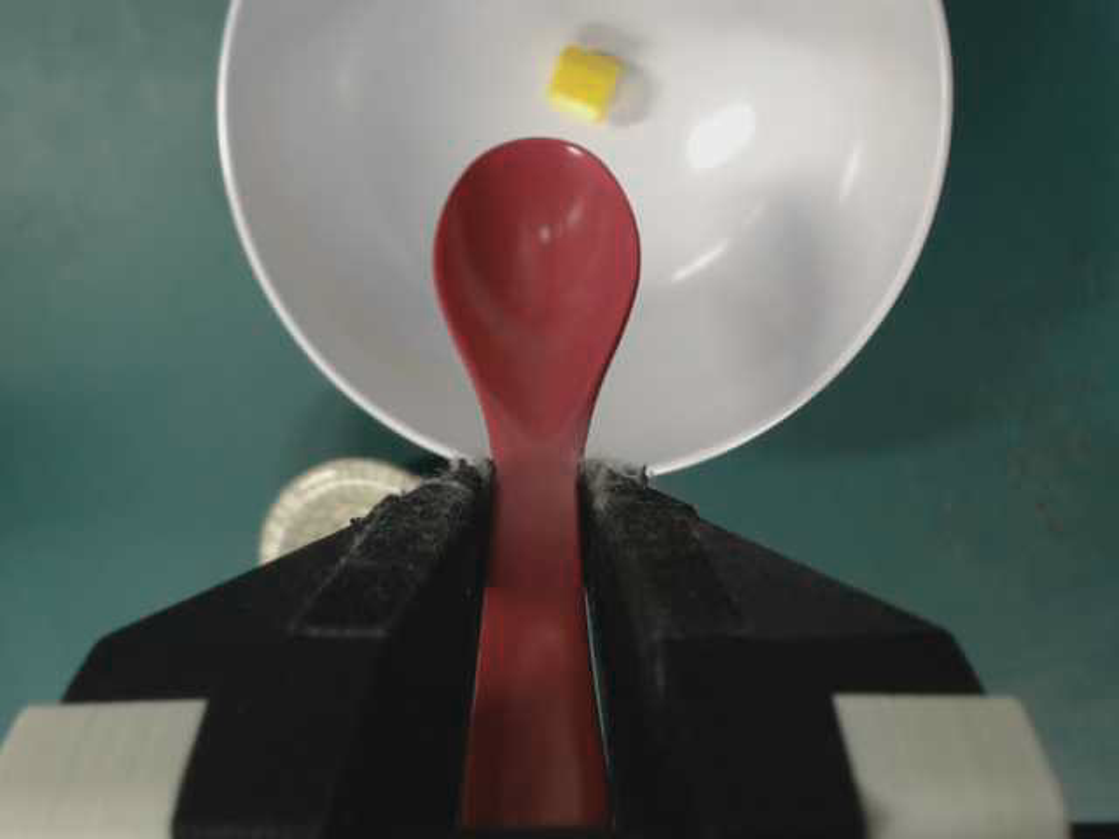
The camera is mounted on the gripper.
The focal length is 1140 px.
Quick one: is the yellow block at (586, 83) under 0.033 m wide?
Yep
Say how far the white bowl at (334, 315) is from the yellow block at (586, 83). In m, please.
0.080 m
